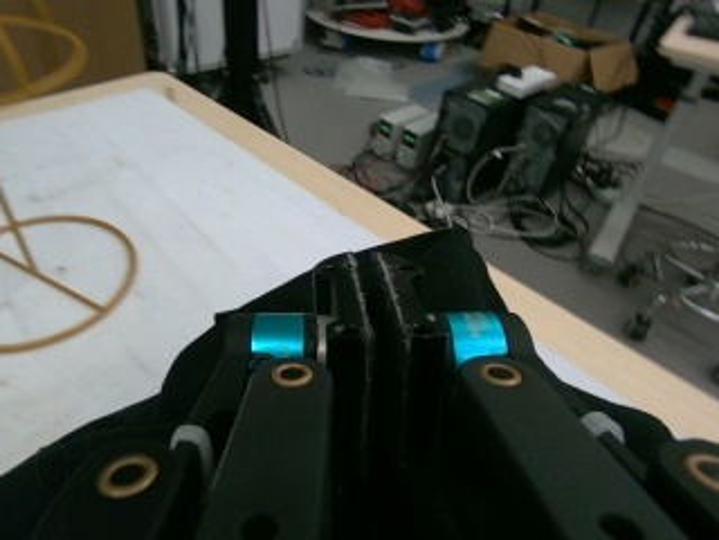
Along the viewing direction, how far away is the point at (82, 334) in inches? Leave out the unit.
13
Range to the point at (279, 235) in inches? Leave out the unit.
18
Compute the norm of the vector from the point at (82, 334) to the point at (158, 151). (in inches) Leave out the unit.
11
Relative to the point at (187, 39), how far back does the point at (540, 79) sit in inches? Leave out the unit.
14
